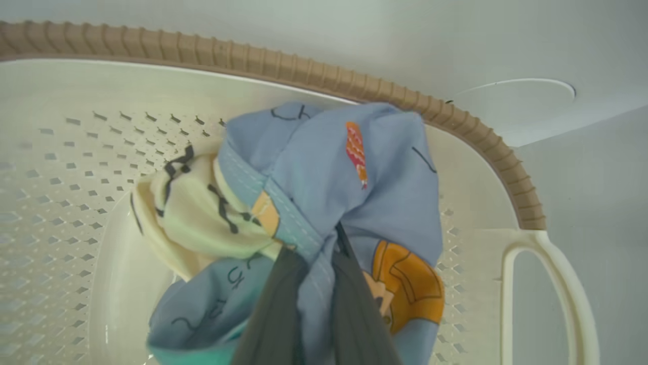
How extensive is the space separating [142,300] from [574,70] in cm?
35.7

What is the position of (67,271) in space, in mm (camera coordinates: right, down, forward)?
(-193, 71, 179)

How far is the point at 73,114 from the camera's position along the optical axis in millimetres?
110

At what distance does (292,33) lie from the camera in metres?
0.12

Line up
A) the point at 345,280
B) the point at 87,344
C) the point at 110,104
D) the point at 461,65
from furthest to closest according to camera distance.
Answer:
the point at 87,344 > the point at 461,65 > the point at 110,104 > the point at 345,280

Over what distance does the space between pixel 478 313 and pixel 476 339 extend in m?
0.01

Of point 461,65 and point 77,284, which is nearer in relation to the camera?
point 461,65

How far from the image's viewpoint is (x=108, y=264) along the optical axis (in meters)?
0.20

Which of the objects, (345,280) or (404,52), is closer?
(345,280)

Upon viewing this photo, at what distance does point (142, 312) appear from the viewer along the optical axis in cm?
19.9

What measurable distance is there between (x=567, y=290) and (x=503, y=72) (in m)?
0.13

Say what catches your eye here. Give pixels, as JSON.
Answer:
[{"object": "basket", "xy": [76, 177]}, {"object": "clothes", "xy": [329, 162]}]

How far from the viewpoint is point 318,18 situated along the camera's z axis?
10.7cm

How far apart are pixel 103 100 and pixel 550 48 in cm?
22.4

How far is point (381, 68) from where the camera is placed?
0.480 feet

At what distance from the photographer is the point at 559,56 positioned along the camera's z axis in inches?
5.31

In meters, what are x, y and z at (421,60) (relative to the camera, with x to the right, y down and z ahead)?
(0.056, -0.066, 0.139)

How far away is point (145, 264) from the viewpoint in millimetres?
207
